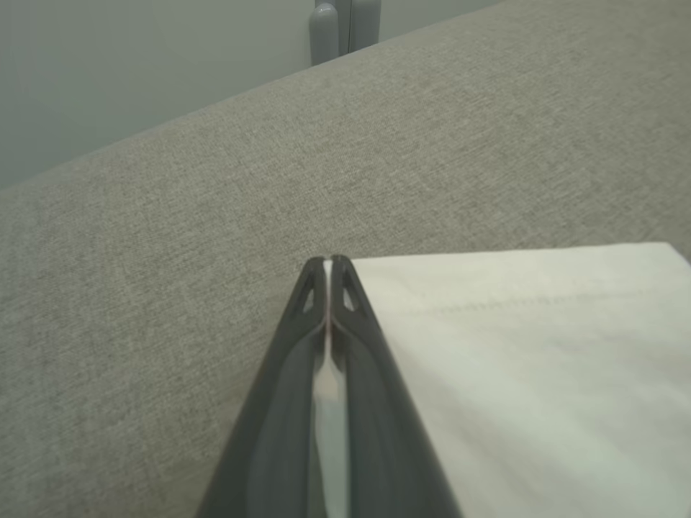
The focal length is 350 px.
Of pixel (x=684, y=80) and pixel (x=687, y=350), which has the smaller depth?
pixel (x=687, y=350)

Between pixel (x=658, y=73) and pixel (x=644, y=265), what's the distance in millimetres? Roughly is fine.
about 136 mm

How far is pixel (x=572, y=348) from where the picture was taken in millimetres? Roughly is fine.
about 120 mm

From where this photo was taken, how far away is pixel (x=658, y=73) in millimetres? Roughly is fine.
about 196 mm

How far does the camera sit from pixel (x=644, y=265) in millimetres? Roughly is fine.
about 136 mm

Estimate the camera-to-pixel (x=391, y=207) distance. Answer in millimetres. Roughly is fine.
about 143 mm

